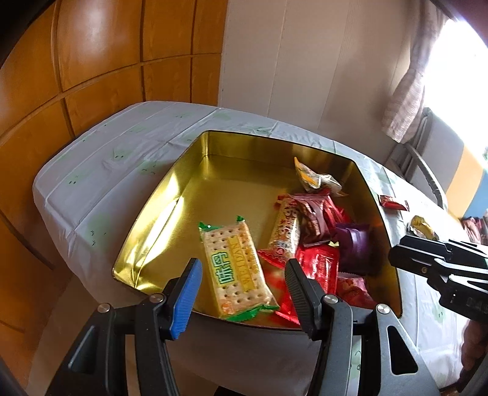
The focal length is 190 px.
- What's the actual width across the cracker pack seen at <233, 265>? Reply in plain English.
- Edge to edge, the cracker pack seen at <233, 265> spans 1.9 in.
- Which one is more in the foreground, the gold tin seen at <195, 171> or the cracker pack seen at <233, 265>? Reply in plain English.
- When the gold tin seen at <195, 171> and the cracker pack seen at <233, 265> are compared by distance to the camera, the closer is the cracker pack.
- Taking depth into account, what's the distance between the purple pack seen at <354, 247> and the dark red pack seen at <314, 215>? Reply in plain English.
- The purple pack seen at <354, 247> and the dark red pack seen at <314, 215> sit about 2.5 in from each other.
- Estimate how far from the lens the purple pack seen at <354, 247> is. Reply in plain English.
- The distance between the lens and the purple pack seen at <354, 247> is 7.5 in.
